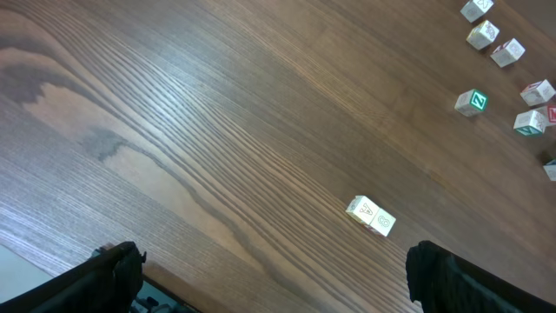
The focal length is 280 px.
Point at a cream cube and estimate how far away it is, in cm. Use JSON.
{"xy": [481, 37], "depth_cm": 48.8}
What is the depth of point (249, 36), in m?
0.430
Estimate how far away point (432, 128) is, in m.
0.468
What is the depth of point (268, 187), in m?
0.403
